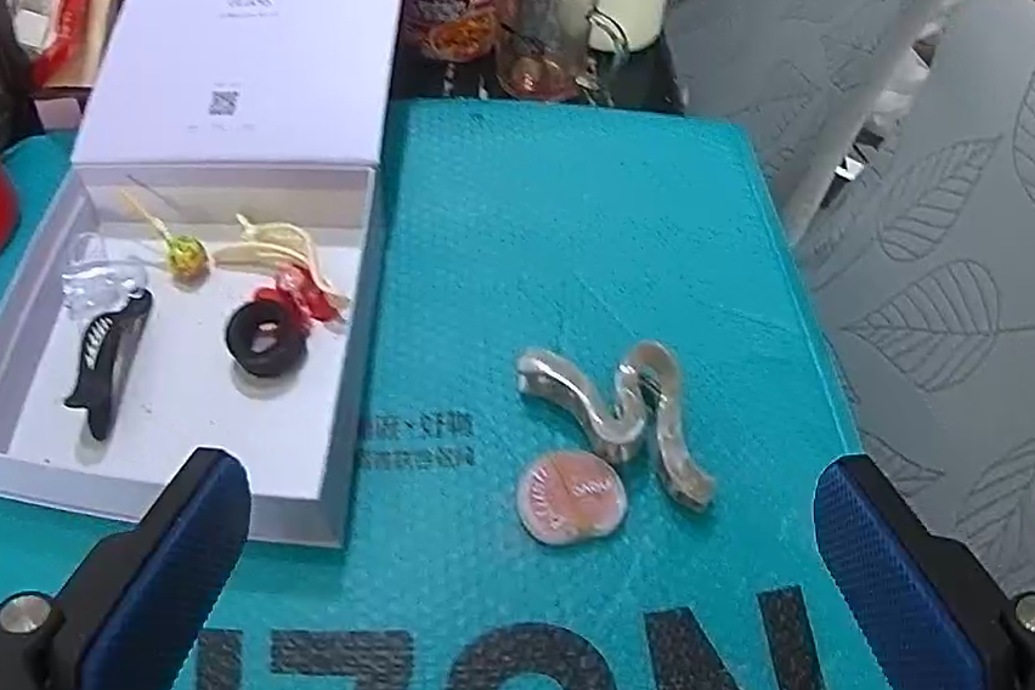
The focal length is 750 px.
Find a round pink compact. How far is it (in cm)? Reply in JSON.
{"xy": [572, 501], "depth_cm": 36.6}
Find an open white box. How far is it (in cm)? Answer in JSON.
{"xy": [44, 446], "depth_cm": 36.4}
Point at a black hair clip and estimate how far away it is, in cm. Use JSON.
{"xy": [105, 367], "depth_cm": 37.5}
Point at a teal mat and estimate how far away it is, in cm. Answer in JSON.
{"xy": [590, 203], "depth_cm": 51.5}
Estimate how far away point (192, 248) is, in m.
0.444
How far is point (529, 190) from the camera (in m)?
0.519
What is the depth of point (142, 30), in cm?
48.7
